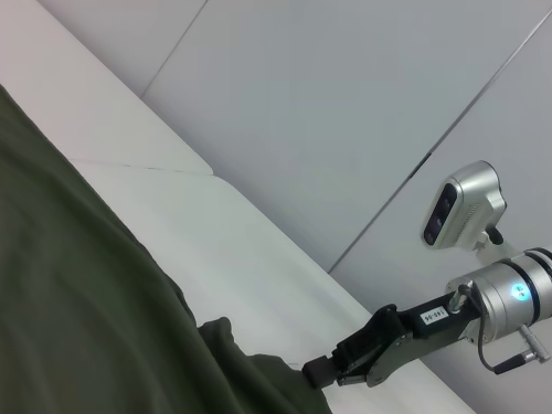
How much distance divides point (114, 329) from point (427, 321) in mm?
245

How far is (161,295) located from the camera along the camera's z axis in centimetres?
50.0

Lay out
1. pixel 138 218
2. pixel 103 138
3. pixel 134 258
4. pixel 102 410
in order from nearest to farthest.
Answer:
pixel 102 410 < pixel 134 258 < pixel 138 218 < pixel 103 138

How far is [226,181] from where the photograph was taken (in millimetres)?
944

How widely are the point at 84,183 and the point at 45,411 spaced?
284 mm

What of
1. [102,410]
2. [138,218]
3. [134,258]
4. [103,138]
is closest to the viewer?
[102,410]

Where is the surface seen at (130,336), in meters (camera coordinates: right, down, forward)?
(-0.095, 0.085, 0.443)

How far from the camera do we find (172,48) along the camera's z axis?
97.5 centimetres

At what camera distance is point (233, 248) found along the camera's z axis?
0.720 m

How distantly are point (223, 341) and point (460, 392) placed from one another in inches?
18.63

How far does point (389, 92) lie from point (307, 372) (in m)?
0.433

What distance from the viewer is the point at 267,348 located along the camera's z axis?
57.5 centimetres

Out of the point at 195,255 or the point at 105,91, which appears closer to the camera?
the point at 195,255

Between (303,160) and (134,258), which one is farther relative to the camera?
(303,160)

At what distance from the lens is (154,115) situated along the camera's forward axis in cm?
95.8

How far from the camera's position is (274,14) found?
916mm

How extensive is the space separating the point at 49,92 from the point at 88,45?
0.299 metres

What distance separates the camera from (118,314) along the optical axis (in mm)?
460

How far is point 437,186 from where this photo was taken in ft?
2.772

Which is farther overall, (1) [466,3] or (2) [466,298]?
(1) [466,3]

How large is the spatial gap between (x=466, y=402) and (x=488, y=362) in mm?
57

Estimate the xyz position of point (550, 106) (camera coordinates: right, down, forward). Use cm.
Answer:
(32.2, -11.8, 79.4)

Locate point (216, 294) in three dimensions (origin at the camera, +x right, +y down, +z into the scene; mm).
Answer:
(-53, 78, 599)
